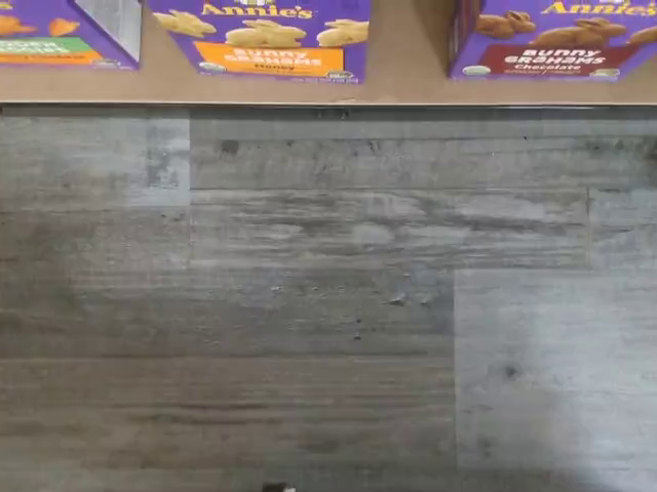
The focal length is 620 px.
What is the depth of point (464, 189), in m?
0.580
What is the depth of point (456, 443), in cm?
57.5
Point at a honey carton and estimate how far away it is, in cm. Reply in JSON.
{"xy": [298, 40], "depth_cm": 41.8}
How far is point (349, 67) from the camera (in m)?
0.473
